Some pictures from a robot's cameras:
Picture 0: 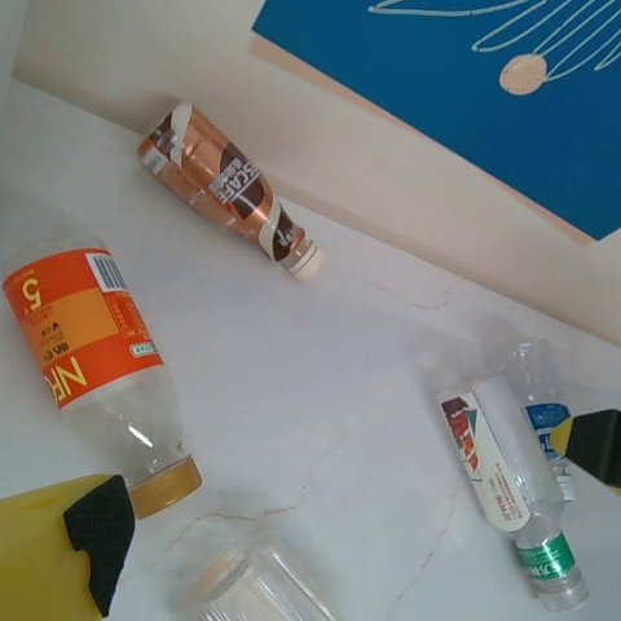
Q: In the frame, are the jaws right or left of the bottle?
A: right
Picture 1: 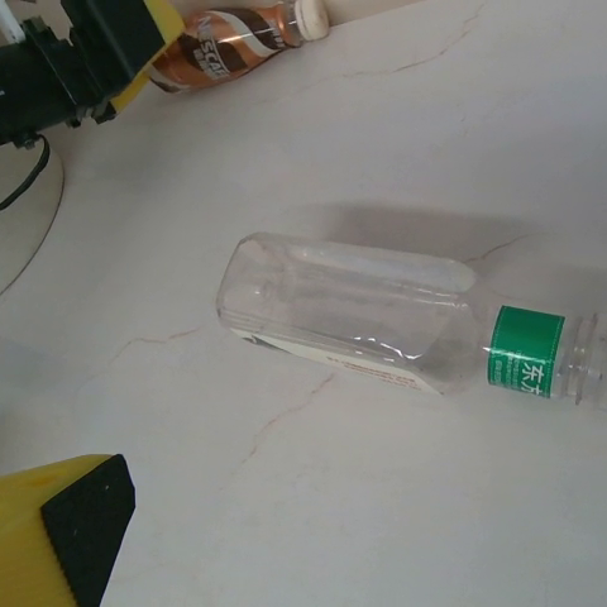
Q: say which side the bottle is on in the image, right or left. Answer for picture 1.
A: right
